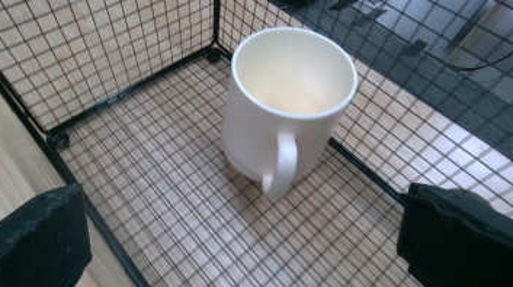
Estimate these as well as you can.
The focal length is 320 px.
I'm trying to tell which is farther from the camera, the white mug at pixel (294,76) or the mug handle at pixel (276,181).
Answer:
It's the white mug.
the white mug at pixel (294,76) how wide
Answer in centimetres. Round it.
Answer:
I'd say 7 centimeters.
how long is the white mug at pixel (294,76)
Answer in centimetres. Round it.
Answer:
I'd say 11 centimeters.
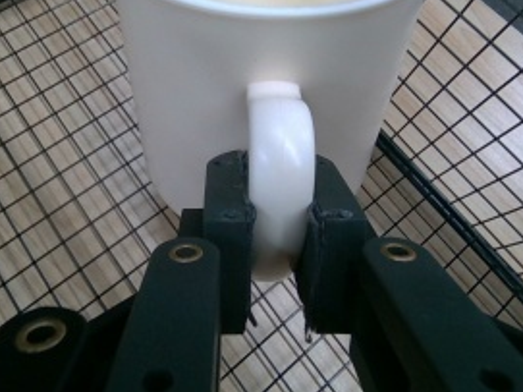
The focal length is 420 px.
how long is the mug handle at pixel (282,141)
Answer in centimetres. Round it.
Answer:
I'd say 4 centimeters.
